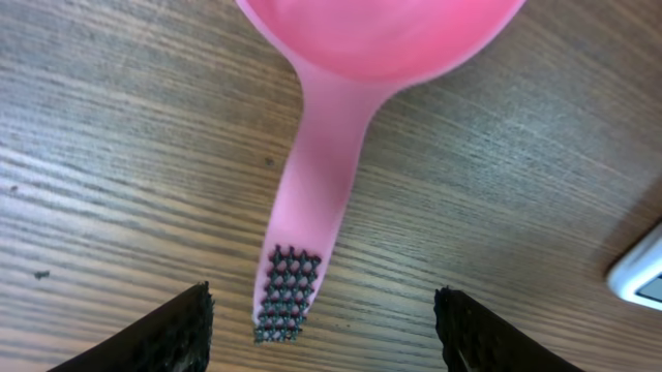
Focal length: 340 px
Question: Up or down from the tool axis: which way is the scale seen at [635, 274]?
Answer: In the gripper frame, the vertical direction toward the scale seen at [635, 274] is down.

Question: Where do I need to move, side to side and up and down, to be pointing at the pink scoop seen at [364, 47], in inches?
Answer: Needs 0.4 in to the right and 2.6 in up to point at the pink scoop seen at [364, 47].

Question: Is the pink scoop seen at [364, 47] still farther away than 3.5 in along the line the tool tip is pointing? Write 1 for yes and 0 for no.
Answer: 0

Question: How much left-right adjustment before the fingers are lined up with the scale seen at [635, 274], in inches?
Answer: 6.2 in to the right, roughly.

